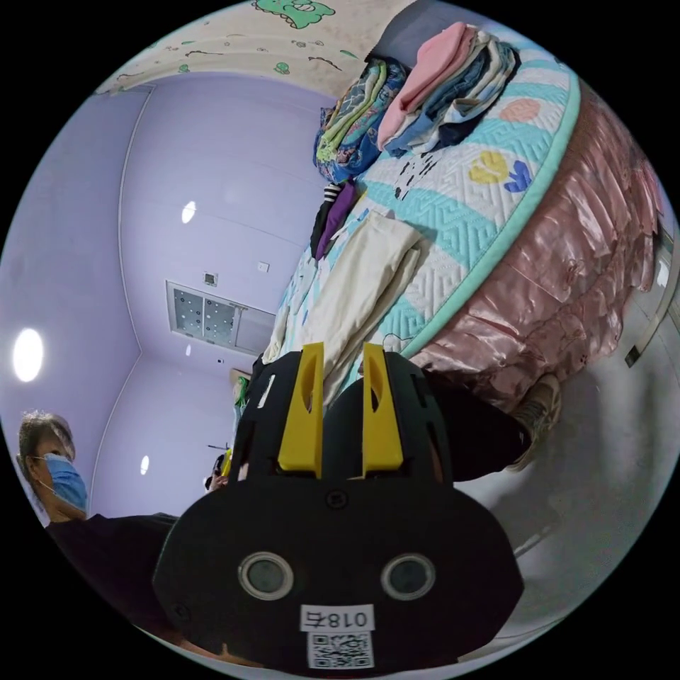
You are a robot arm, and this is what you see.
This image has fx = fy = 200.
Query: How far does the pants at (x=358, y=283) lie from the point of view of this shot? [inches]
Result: It's roughly 12.9 in from the lens.
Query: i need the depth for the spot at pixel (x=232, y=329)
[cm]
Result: Somewhere near 240.2 cm.
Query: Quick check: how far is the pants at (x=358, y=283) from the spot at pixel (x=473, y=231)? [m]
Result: That's roughly 0.197 m.
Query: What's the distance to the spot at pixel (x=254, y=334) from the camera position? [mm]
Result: About 2508 mm.
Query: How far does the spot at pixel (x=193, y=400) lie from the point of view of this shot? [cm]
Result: Looks like 262.3 cm.
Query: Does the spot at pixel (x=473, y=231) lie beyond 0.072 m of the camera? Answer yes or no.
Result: yes
